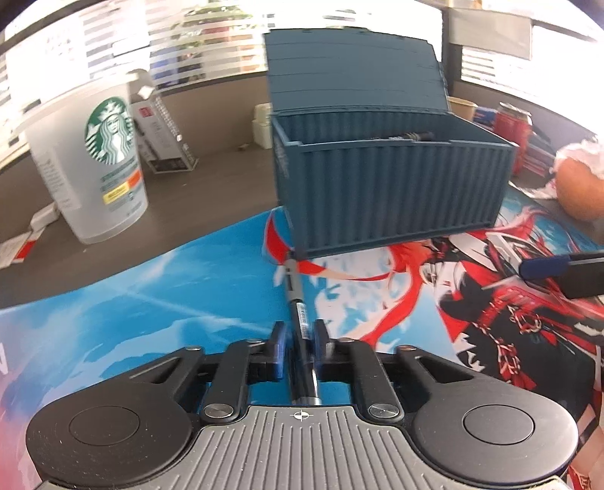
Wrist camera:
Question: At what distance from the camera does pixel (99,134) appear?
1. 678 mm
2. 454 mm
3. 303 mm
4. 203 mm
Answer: 4

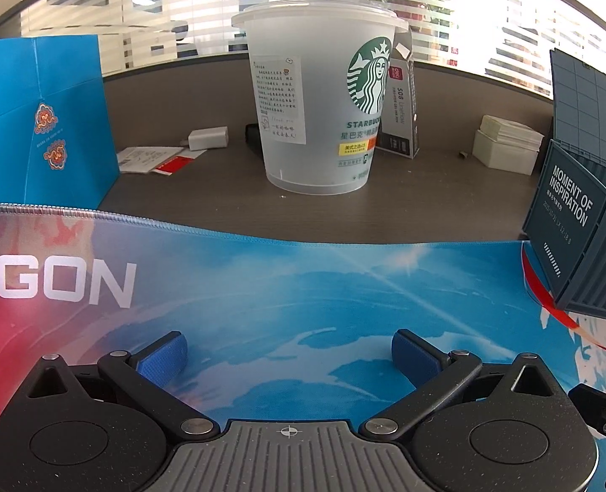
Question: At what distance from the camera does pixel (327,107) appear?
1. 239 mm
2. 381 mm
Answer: 1

